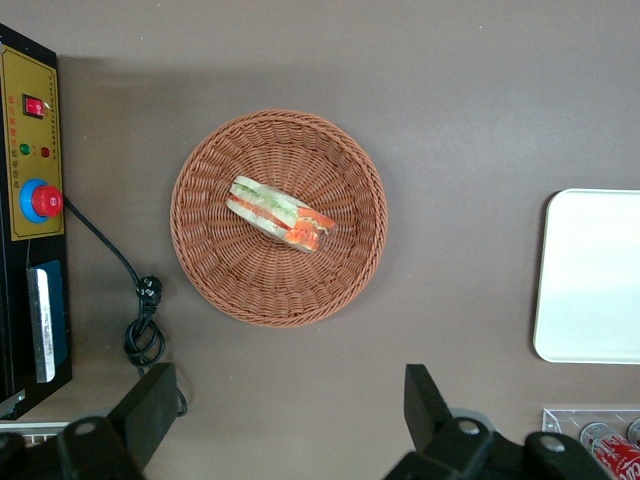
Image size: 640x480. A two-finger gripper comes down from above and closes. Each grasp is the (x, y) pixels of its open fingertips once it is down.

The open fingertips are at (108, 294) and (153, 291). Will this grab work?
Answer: No

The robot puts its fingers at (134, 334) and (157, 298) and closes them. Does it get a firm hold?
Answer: No

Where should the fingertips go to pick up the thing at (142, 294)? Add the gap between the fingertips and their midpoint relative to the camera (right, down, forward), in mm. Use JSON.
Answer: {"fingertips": [[120, 322], [171, 325]], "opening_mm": 80, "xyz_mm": [-272, 121, 595]}

